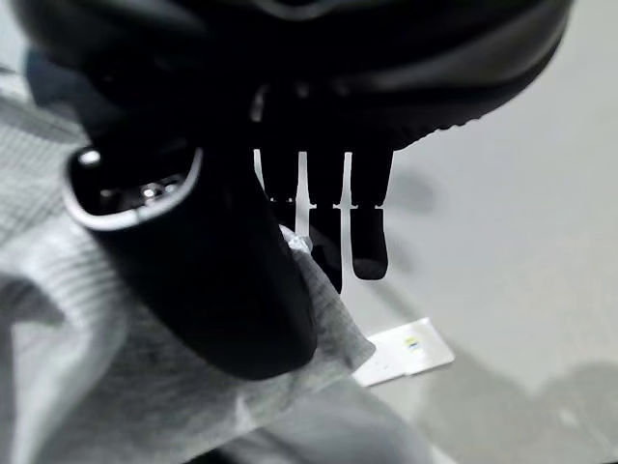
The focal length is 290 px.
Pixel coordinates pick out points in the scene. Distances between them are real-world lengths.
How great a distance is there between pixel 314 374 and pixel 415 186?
379 millimetres

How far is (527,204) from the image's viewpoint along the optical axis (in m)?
0.39

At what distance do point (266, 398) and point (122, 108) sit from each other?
0.283 ft

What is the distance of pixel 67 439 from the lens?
0.07 meters

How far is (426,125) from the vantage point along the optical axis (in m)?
0.06

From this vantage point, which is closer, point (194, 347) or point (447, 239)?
point (194, 347)

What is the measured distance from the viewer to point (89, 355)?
67mm

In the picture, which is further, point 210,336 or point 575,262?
point 575,262

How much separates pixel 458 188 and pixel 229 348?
419 mm

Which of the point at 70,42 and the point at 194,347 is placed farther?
the point at 194,347

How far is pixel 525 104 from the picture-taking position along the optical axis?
1.340 feet

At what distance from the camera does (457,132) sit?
0.43 meters

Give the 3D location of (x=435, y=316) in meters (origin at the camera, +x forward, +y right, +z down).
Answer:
(0.405, 0.176, 0.104)

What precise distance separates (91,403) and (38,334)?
0.02 metres

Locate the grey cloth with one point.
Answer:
(97, 366)

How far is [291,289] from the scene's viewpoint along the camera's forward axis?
0.08m

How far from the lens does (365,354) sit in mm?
119

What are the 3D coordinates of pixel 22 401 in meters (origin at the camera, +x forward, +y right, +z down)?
(0.064, -0.064, 0.036)
